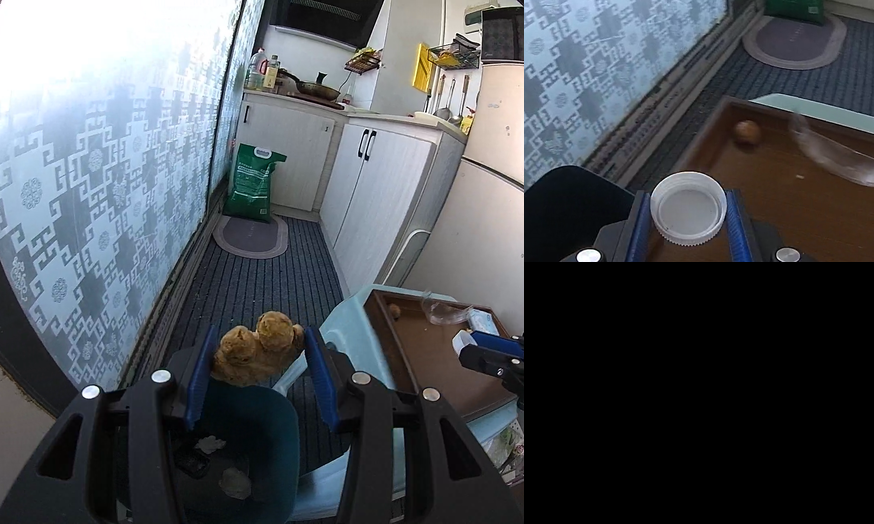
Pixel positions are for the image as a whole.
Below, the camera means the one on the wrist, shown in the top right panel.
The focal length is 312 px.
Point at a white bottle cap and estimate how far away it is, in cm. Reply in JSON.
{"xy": [688, 208], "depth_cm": 12.1}
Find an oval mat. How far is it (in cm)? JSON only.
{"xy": [795, 40], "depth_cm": 114.2}
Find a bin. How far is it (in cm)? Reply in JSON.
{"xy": [551, 210], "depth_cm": 44.6}
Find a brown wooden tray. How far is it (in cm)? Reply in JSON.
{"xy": [840, 256], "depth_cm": 15.1}
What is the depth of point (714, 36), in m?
0.991
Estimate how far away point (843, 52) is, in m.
1.056
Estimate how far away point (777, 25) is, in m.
1.230
